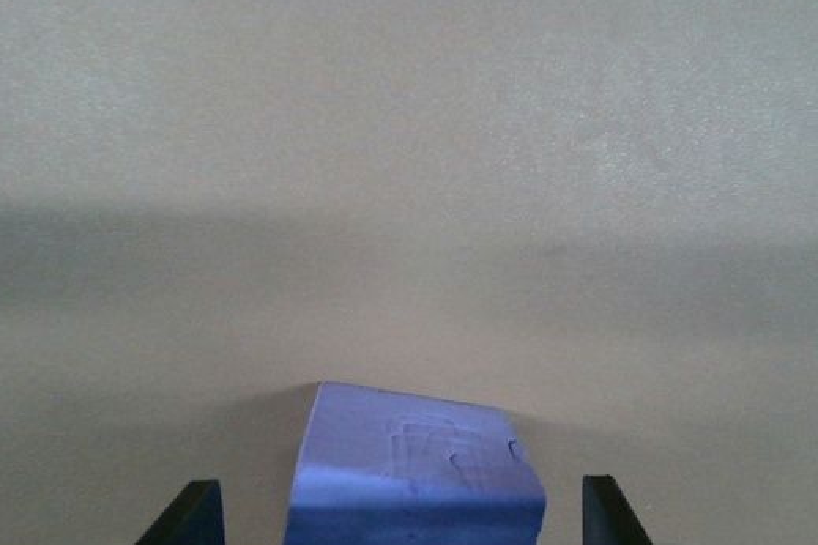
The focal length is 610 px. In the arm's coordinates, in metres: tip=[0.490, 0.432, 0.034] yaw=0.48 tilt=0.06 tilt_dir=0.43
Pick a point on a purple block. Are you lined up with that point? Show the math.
Purple block: at (407, 514)
Where the gripper would land: (404, 484)
Offset right in the picture ≈ 0.000 m
Offset up in the picture ≈ 0.001 m
Picture right, in the arm's axes = (cos(yaw), sin(yaw)) = (cos(0.48), sin(0.48)) = (0.887, 0.462)
Picture up, in the arm's axes = (-sin(yaw), cos(yaw)) = (-0.462, 0.887)
Move = offset right · picture right + offset up · picture up = 0.000 · (0.887, 0.462) + 0.001 · (-0.462, 0.887) = (0.000, 0.001) m
Target = tip + move = (0.490, 0.432) + (0.000, 0.001) = (0.490, 0.433) m
Length of the move = √(0.000² + 0.001²) = 0.001 m
Lined up (within 0.02 m)? 0.001 < 0.02, so yes
